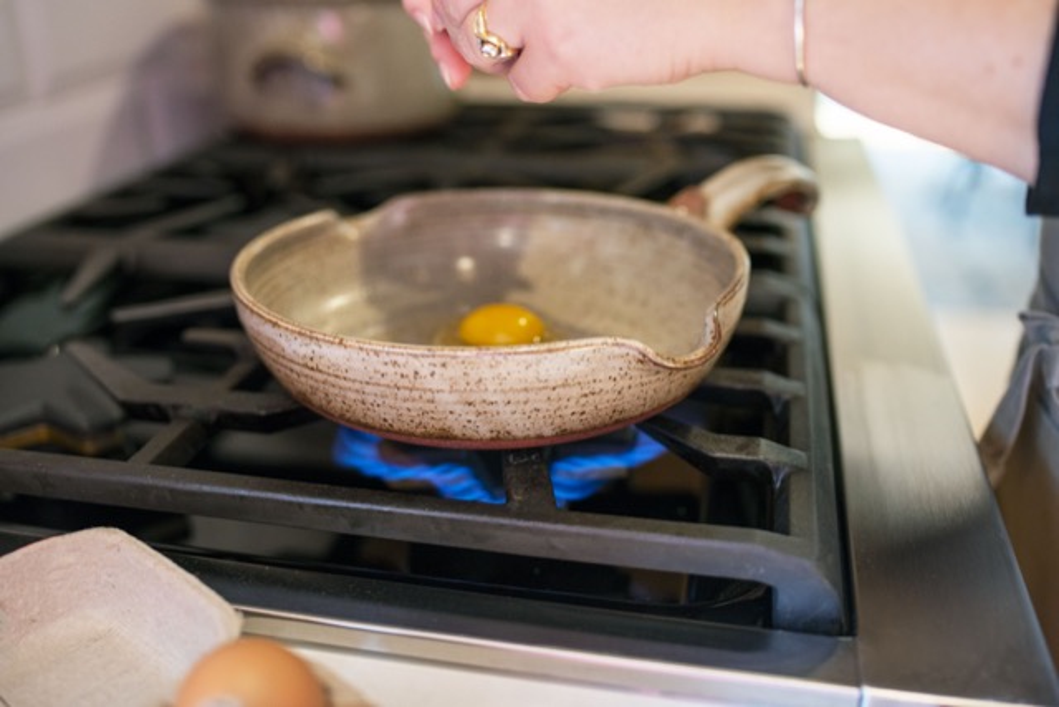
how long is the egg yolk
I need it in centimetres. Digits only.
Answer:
3.5
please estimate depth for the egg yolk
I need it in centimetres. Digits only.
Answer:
66.2
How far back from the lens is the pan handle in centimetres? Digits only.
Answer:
75.1
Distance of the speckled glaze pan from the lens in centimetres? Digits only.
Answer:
75.0
